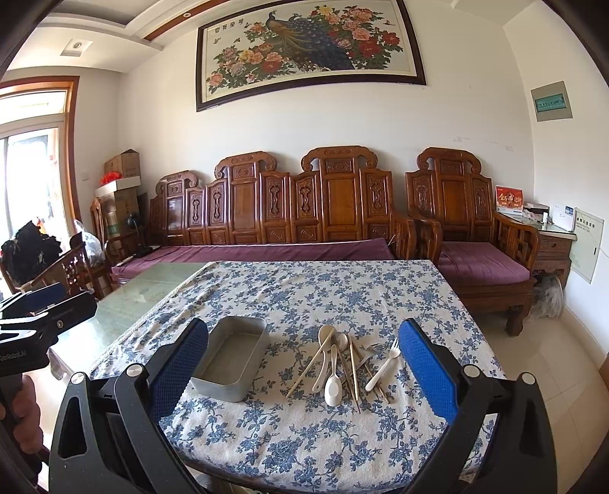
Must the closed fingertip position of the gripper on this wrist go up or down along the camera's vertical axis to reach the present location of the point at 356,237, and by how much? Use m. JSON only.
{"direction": "up", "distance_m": 0.162}

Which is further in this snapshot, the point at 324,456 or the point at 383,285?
the point at 383,285

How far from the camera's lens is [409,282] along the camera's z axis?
72.6 centimetres

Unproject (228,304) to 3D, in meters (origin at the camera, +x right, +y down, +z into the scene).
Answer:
(-0.233, 0.150, 0.694)

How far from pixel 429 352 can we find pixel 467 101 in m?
1.979

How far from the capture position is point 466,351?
398mm

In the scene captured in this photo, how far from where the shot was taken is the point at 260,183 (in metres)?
1.628

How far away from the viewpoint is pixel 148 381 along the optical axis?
0.062 m

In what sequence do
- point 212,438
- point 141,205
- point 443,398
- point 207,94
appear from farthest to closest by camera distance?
point 141,205 → point 207,94 → point 212,438 → point 443,398

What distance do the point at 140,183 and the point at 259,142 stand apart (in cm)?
128.4

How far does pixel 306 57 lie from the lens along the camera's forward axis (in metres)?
1.263

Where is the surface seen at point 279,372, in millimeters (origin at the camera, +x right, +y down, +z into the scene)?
(-47, 235, 433)

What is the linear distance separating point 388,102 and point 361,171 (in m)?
0.574

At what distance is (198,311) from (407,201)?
55.44 inches

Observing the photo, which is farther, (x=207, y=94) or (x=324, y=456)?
(x=207, y=94)

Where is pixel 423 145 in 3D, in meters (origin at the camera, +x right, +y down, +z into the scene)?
(0.838, -0.776, 1.354)

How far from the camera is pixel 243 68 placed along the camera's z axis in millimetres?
1364

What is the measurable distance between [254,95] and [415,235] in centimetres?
151.2

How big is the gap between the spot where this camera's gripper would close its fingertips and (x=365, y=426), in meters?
0.306

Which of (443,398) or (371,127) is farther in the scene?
(371,127)

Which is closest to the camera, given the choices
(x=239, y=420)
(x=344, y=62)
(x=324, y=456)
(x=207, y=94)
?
(x=324, y=456)

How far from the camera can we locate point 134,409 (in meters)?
0.045

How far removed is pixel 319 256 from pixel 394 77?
4.550ft

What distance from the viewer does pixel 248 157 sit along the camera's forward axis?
5.266 ft

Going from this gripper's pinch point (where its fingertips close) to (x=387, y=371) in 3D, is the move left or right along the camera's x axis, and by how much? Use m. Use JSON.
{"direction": "right", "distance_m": 0.165}

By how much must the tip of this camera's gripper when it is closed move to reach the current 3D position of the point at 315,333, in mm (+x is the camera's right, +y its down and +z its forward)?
(29, 148, 413)

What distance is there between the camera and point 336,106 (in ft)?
4.568
